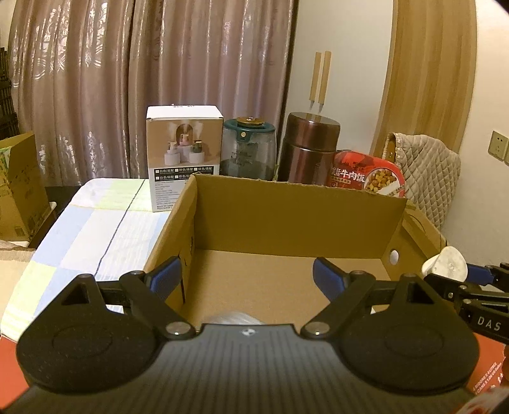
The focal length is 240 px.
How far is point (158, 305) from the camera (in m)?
0.071
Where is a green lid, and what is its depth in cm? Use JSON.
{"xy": [231, 125], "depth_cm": 42.8}
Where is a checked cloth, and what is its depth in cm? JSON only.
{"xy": [89, 229], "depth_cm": 35.9}
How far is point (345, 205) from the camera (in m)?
0.320
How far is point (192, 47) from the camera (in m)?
1.054
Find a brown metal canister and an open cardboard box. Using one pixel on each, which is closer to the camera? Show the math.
Brown metal canister: pixel (310, 150), depth ≈ 43.8 cm
Open cardboard box: pixel (296, 210), depth ≈ 32.5 cm
Compare the depths: 32.5 < 43.8
Answer: open cardboard box
